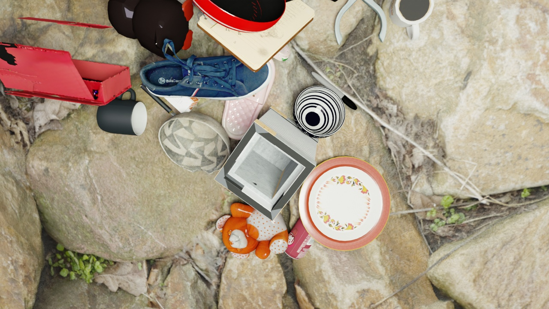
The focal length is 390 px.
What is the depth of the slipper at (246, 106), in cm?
94.2
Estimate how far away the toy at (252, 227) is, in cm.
100.6
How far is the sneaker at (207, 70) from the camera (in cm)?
85.8
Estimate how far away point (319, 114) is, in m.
0.885
